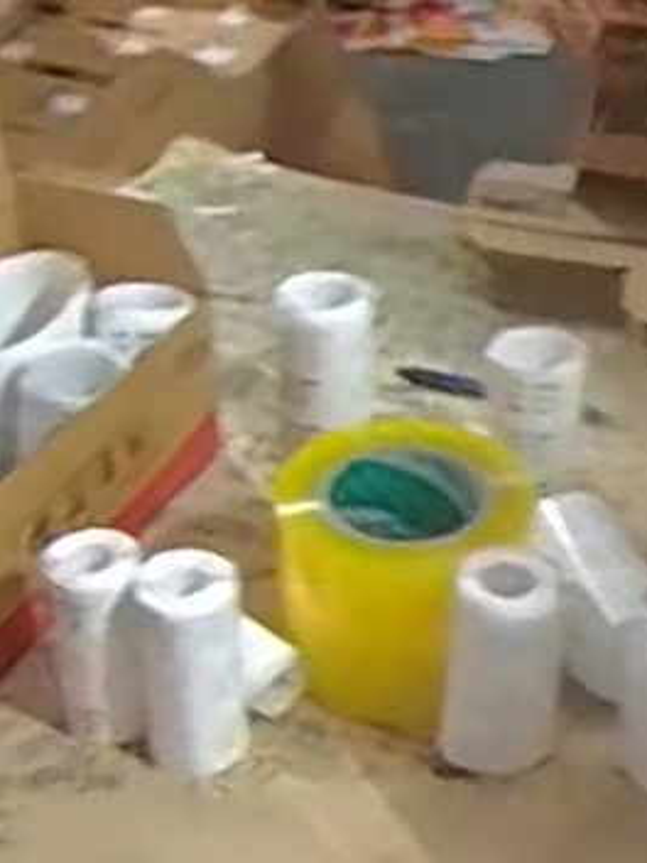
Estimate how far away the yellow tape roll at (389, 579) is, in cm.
77.6
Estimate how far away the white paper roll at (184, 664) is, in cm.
72.5
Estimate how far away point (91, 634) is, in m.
0.705
